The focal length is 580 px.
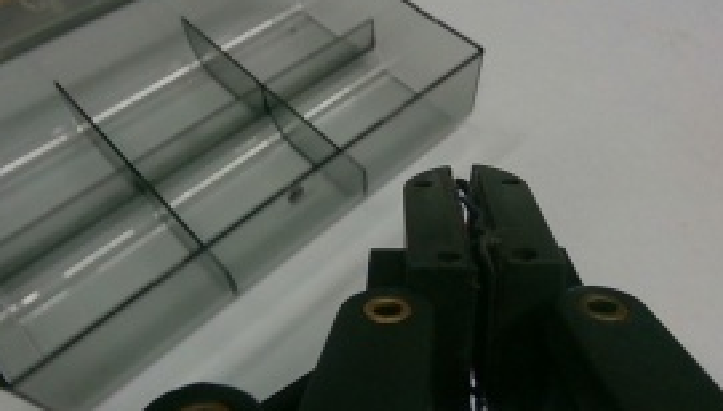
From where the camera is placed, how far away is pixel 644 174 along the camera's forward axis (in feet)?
0.77

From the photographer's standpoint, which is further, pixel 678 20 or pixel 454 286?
pixel 678 20

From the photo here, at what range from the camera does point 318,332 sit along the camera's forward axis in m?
0.20

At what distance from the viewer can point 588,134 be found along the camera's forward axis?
0.25 meters

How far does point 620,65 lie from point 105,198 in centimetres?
23.7

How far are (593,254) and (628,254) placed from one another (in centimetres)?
1.3

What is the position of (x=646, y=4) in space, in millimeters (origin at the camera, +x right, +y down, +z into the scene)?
(153, -108, 296)

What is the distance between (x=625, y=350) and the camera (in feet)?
0.21

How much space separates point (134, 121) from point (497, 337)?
0.22 meters

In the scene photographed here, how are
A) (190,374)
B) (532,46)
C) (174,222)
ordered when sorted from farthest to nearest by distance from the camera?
1. (532,46)
2. (174,222)
3. (190,374)

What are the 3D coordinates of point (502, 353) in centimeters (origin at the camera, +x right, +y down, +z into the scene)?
(2.0, 2.1, 8.1)

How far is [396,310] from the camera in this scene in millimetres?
75

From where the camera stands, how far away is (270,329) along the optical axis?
0.670ft

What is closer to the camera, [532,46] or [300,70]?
[300,70]

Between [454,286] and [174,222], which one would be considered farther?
[174,222]

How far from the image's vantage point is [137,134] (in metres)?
0.25

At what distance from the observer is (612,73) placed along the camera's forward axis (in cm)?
26.8

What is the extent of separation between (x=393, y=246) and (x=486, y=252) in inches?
5.32

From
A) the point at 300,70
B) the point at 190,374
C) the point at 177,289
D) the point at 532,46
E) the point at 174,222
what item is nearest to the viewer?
the point at 177,289

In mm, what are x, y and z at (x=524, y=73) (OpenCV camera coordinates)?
(78, -63, 270)

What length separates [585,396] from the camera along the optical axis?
63mm

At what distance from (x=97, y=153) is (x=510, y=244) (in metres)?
0.21

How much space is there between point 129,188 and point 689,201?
22.4 cm
